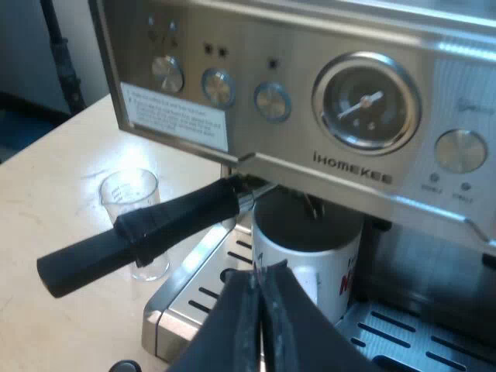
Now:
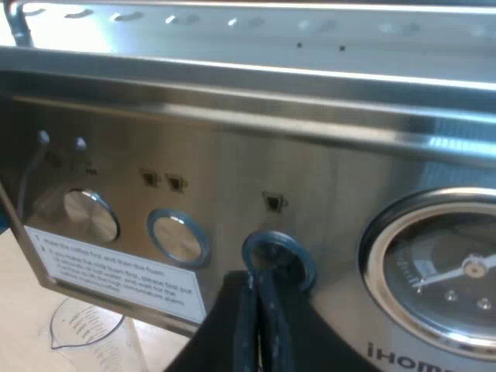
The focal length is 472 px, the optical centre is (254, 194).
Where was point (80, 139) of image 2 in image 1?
[172, 23]
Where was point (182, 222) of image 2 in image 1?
[222, 77]
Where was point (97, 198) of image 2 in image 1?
[173, 62]
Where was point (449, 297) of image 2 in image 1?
[355, 123]
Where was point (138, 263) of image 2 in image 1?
[191, 107]
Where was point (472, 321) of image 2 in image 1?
[365, 135]
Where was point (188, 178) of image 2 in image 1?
[229, 49]
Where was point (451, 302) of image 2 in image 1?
[356, 126]
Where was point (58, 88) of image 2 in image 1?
out of view
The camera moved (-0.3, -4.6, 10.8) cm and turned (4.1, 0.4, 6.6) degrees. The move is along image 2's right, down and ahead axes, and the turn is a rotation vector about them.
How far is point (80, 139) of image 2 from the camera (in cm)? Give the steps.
Match in image 1: (172, 23)
Lens distortion: small
With the camera's turn undone = (172, 23) rotated by (-4.1, -0.4, -6.6) degrees = (154, 70)
Parallax in x = 154 − 80 = 74 px
Pixels from centre = 154 − 254 = -100 px
Depth = (focal length × move right − pixels from centre × move ahead) / parallax = (472 × (-0.3) − (-100) × 10.8) / 74 = (-141.6 − (-1080)) / 74 = 938.4 / 74 = 12.7 cm
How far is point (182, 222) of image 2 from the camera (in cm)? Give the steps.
Match in image 1: (222, 77)
Lens distortion: small
With the camera's turn undone = (222, 77) rotated by (-4.1, -0.4, -6.6) degrees = (208, 117)
Parallax in y = 117 − 222 = -105 px
Pixels from centre = 117 − 194 = -77 px
Depth = (focal length × move down − pixels from centre × move ahead) / parallax = (472 × (-4.6) − (-77) × 10.8) / (-105) = (-2171.2 − (-831.6)) / (-105) = -1339.6 / (-105) = 12.8 cm
